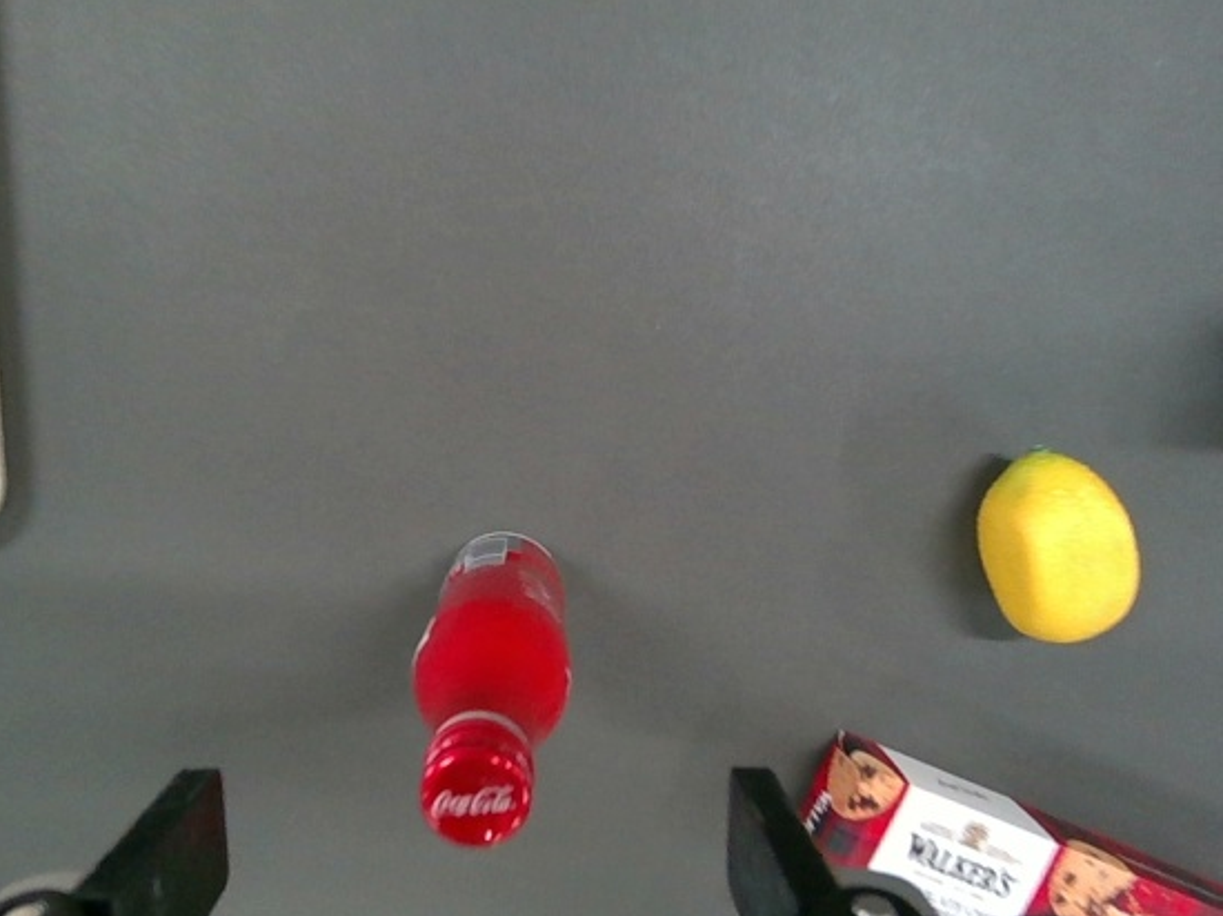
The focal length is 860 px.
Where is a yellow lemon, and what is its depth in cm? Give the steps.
Pixel: (1057, 543)
Opposite edges: (1014, 462), (1099, 631)
Size in pixels = sqrt((1099 - 1014)**2 + (631 - 462)**2) = 189 px
True size ~ 7.7 cm
Depth = focal length * true size / size in pixels = 860 * 7.7 / 189 = 35.0 cm
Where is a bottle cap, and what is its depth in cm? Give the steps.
Pixel: (479, 772)
Opposite edges: (470, 846), (485, 715)
Size in pixels = sqrt((485 - 470)**2 + (846 - 715)**2) = 132 px
True size ~ 3.3 cm
Depth = focal length * true size / size in pixels = 860 * 3.3 / 132 = 21.5 cm
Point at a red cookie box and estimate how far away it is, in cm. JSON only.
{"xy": [992, 861], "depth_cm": 37.4}
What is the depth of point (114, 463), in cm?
37.9
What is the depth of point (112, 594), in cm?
38.9
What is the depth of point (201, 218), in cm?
36.3
